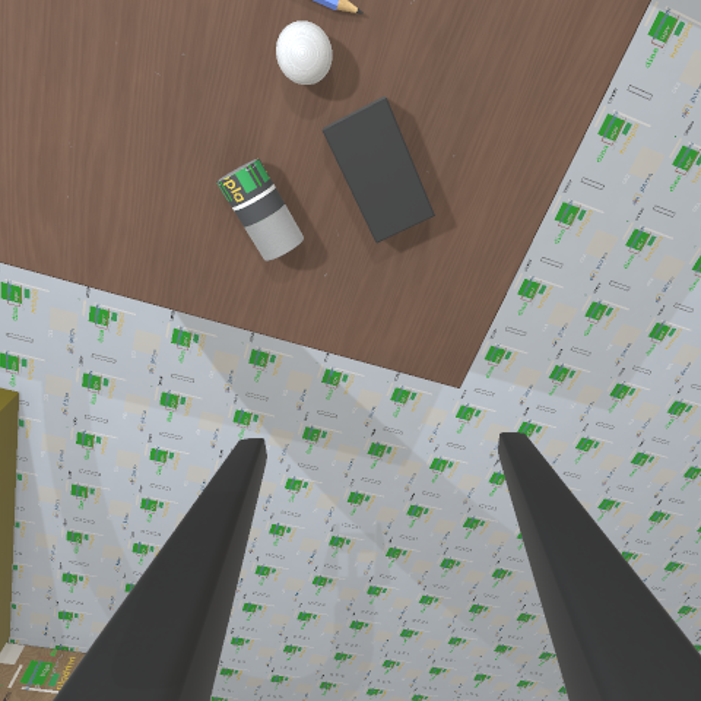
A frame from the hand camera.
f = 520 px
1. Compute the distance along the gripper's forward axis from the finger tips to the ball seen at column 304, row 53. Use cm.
24.0
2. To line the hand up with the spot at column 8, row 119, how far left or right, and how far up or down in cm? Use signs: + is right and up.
[-24.2, +5.6]
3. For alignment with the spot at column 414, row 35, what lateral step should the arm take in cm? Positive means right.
+2.4
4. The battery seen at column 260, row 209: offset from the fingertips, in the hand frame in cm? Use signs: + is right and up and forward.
[-7.7, +0.3, +23.9]
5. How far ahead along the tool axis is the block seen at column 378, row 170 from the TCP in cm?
24.9
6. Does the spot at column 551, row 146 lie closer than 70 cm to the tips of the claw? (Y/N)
Y
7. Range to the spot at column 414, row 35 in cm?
33.0
